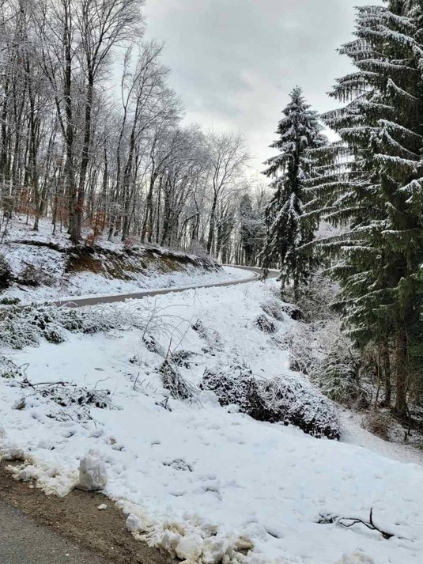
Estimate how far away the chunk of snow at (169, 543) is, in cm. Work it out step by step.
Edge pixels: (179, 534), (171, 556)
Actual size ~ 20.1 cm
Size in pixels = sqrt((179 - 171)**2 + (556 - 534)**2) = 23 px
Focal length ~ 370 px
Distance = focal length * actual size / size in pixels = 370 * 20.1 / 23 = 323.3 cm
